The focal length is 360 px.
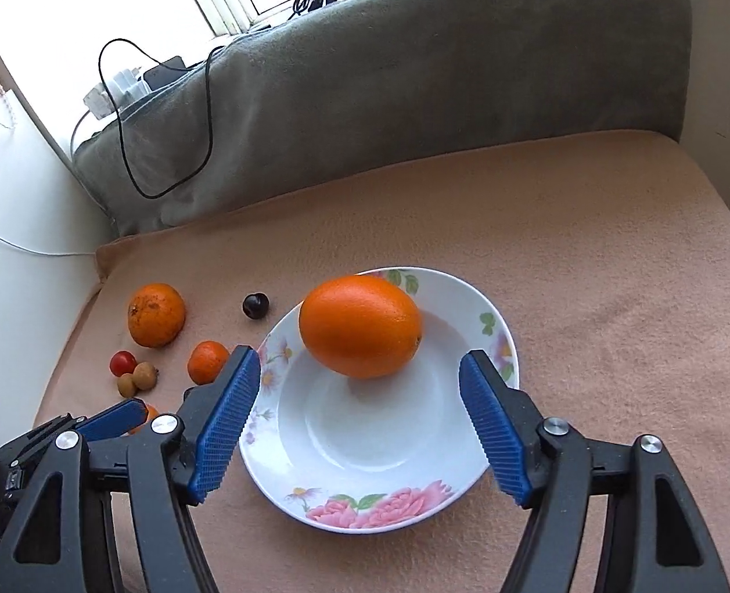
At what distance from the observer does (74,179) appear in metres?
0.44

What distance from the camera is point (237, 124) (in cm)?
32.6

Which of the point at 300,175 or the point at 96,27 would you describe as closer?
the point at 300,175

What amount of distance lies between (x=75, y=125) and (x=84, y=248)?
221 mm

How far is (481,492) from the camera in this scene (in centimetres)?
17.1

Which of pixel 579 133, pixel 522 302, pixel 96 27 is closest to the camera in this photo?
pixel 522 302

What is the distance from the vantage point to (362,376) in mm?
218

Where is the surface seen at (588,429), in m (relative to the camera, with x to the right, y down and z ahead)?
(0.126, 0.079, 0.165)

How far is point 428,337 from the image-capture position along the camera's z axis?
0.24 metres

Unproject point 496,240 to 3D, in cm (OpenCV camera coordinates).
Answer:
(10.7, -4.4, 27.3)

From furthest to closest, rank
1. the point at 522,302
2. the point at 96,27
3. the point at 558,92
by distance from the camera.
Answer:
the point at 96,27, the point at 558,92, the point at 522,302

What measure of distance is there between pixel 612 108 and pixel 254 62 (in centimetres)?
35.6

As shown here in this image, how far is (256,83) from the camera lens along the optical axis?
28.8cm

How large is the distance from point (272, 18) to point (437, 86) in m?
0.90

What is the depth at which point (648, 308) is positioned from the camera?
0.615 ft

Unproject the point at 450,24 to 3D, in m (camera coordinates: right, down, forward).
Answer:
(0.074, -0.223, 0.228)

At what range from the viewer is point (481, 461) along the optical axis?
0.16m

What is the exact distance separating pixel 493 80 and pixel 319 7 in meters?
0.18

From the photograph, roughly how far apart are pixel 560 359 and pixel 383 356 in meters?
0.11

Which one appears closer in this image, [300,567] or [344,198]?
[300,567]

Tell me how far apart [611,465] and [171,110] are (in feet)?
1.49

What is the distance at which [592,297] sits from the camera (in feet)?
0.69
